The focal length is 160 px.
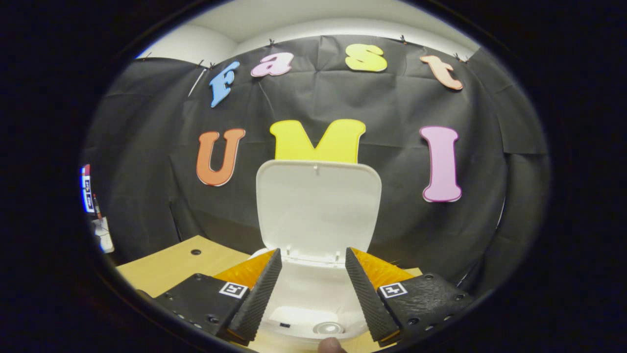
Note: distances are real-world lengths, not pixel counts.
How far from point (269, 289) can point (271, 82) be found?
0.815 metres

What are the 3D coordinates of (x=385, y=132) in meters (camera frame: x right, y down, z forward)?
(0.246, -0.203, 0.488)

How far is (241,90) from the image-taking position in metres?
0.611

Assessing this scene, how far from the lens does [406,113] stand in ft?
1.514

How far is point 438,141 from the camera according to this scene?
0.409m

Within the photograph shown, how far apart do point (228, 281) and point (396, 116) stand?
25.25 inches

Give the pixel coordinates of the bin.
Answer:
(313, 299)

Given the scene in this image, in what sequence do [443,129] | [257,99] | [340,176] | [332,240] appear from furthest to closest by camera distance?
[257,99], [443,129], [332,240], [340,176]

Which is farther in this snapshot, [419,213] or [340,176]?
[419,213]

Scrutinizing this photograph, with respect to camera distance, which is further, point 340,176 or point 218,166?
point 218,166

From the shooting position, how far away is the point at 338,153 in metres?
0.530

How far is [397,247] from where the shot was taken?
0.493m

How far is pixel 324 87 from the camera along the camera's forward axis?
0.534 meters

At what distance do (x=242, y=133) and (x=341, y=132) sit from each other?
16.96 inches

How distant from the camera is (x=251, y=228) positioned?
2.010 ft

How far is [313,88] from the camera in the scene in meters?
0.543

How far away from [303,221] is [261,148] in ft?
1.520

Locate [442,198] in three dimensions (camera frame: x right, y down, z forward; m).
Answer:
(0.440, 0.062, 0.410)
